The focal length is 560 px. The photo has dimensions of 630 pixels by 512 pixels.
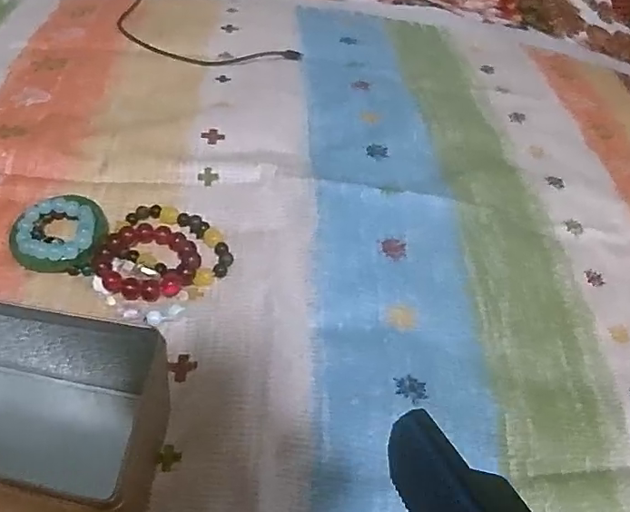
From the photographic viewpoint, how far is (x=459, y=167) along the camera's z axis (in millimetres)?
491

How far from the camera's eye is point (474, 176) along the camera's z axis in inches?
19.13

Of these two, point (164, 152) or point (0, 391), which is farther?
point (164, 152)

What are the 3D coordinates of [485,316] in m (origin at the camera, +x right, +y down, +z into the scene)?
(0.121, 0.040, 0.378)

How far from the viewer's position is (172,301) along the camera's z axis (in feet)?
1.12

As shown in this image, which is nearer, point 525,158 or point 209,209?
point 209,209

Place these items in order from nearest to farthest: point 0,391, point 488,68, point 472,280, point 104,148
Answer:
point 0,391, point 472,280, point 104,148, point 488,68

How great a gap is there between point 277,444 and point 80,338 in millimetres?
117

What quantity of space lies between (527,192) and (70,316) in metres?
0.41

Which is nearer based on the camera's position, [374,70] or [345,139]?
[345,139]

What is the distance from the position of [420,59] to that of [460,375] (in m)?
0.43

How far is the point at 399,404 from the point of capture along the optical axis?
31.6 cm

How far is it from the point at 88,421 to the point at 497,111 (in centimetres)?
52.0

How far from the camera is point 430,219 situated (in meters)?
0.43

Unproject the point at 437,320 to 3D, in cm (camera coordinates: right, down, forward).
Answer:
(8.3, 4.2, 36.7)

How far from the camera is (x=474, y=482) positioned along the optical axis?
9.0 cm

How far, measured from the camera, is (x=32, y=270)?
1.112 feet

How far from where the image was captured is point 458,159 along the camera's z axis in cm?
50.1

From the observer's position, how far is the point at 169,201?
0.40 metres

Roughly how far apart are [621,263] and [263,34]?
1.500ft

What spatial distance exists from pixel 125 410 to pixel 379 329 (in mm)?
166

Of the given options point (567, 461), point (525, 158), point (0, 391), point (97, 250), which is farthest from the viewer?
point (525, 158)

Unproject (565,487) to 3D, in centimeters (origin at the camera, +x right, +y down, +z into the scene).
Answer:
(15.8, 13.3, 29.3)
